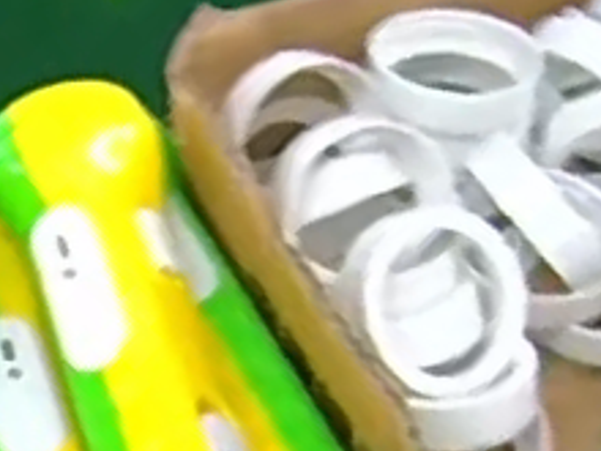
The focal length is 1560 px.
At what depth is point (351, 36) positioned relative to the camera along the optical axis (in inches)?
19.92

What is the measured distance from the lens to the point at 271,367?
0.449 metres

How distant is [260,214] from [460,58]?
11.3 centimetres

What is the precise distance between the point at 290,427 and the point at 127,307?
0.061 metres

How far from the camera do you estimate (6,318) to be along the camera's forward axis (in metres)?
0.445

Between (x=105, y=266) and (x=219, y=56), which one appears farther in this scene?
(x=219, y=56)

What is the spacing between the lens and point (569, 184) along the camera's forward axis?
49.9 centimetres

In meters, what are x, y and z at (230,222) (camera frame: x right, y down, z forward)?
(-0.019, -0.001, 0.437)

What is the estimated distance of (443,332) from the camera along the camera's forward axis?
457 millimetres

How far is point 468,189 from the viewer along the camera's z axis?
49.4cm

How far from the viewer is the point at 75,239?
1.386ft

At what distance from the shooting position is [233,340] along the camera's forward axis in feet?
1.491

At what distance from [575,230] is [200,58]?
12.2cm

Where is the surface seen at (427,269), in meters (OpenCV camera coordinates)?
(0.037, 0.013, 0.466)

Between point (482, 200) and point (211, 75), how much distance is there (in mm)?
93

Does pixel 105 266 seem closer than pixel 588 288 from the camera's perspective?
Yes

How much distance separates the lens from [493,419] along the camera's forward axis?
44.0 cm

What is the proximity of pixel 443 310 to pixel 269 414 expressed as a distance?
0.204 ft

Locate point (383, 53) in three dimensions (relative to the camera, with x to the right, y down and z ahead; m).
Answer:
(0.027, -0.056, 0.510)

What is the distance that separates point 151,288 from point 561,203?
0.442 feet
